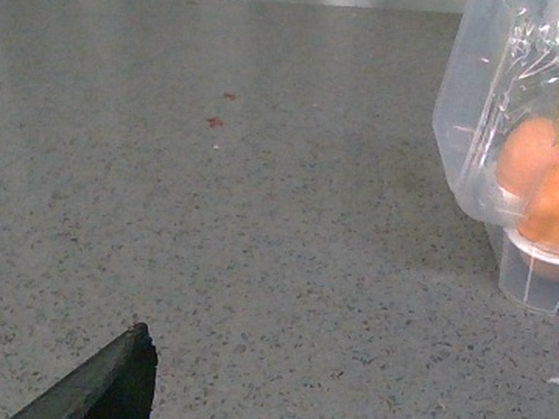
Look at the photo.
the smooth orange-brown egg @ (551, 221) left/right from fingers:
right by 75 millimetres
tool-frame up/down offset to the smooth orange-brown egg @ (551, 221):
down by 62 millimetres
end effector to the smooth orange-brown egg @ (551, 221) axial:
146 millimetres
